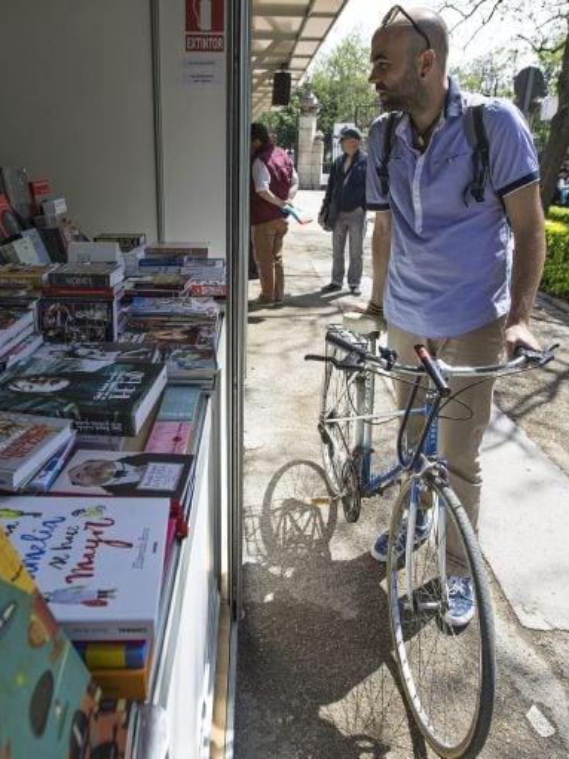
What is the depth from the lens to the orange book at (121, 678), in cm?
73.4
